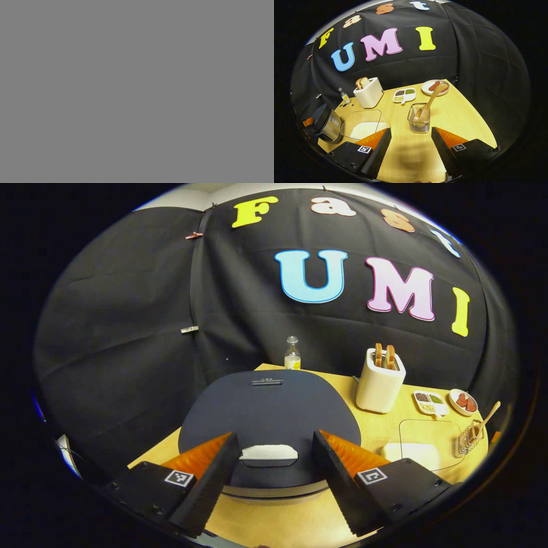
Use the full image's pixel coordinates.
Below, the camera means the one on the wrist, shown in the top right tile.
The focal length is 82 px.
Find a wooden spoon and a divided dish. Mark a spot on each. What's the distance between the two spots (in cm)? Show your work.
Wooden spoon: at (430, 101), depth ≈ 28.2 cm
Divided dish: at (405, 94), depth ≈ 56.1 cm
Gap across the image ≈ 11.0 cm
Depth gap = 56.1 - 28.2 = 27.9 cm
Straight-line distance = √(gap across the image² + depth gap²) = √(11.0² + 27.9²) = 30.0 cm
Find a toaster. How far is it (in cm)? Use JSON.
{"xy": [368, 92], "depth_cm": 46.4}
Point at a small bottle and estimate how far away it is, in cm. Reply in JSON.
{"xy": [343, 95], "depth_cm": 56.5}
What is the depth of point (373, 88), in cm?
51.6
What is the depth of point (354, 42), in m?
0.47
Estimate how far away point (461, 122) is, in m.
0.29
